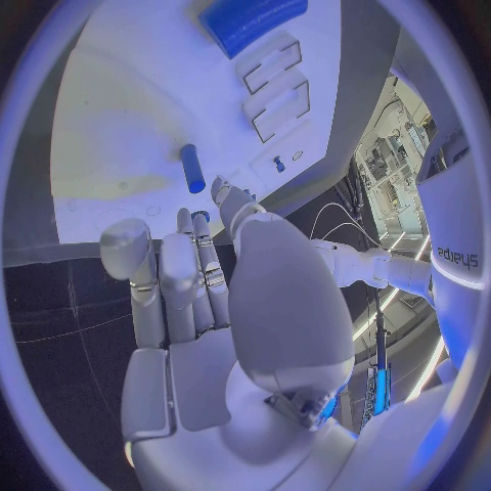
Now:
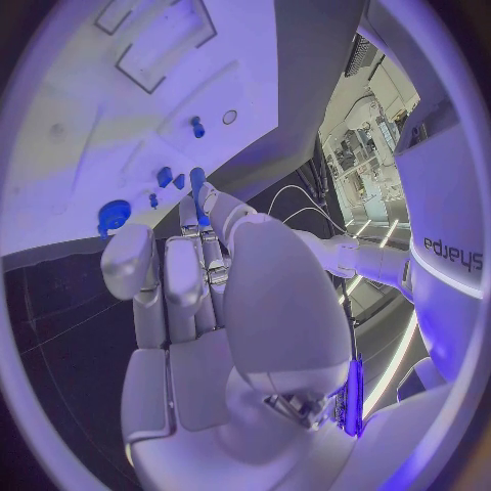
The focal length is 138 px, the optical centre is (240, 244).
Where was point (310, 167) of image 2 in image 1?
[346, 183]
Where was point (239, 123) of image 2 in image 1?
[302, 158]
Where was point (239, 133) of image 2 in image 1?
[299, 165]
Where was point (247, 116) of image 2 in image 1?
[307, 153]
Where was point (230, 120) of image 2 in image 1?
[297, 157]
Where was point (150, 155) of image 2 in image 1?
[239, 180]
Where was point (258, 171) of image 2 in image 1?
[304, 190]
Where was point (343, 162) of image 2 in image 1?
[375, 171]
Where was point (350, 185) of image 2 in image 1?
[383, 196]
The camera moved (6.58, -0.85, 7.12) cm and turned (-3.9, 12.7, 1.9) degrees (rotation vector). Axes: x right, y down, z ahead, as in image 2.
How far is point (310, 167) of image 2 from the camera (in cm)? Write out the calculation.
In image 1: (346, 183)
Lens distortion: too large to triangulate
Estimated depth ≈ 64.5 cm
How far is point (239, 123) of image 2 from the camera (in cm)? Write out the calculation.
In image 1: (302, 158)
Lens distortion: too large to triangulate
Estimated depth ≈ 18.5 cm
